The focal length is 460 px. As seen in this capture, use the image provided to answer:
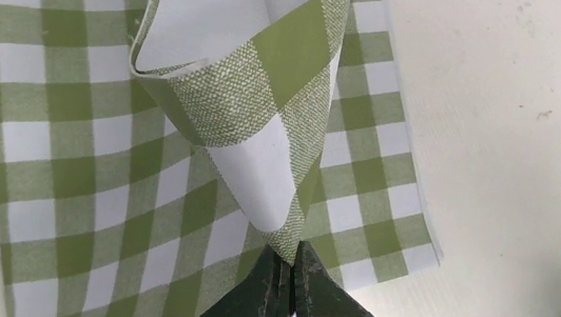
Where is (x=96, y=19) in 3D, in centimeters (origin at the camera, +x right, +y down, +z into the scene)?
(-12.3, -9.3, 30.5)

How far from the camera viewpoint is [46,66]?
0.290 m

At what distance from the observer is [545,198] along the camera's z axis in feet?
1.204

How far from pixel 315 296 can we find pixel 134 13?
27.6cm

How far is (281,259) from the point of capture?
0.116m

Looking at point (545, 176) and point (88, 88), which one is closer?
point (88, 88)

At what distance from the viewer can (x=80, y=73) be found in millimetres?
296

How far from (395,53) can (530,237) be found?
191 mm

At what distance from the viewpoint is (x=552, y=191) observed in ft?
1.213

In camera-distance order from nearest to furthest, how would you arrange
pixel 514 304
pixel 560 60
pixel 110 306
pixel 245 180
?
1. pixel 245 180
2. pixel 110 306
3. pixel 514 304
4. pixel 560 60

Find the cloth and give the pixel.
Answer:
(267,96)

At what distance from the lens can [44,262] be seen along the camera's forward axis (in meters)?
0.272

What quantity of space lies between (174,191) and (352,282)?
14.1cm

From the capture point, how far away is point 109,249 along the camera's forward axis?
284mm

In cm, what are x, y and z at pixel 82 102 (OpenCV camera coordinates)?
(-12.8, -3.6, 29.4)

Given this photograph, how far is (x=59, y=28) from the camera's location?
29.7 centimetres

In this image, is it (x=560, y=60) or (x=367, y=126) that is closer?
(x=367, y=126)

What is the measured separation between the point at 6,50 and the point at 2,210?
99 millimetres
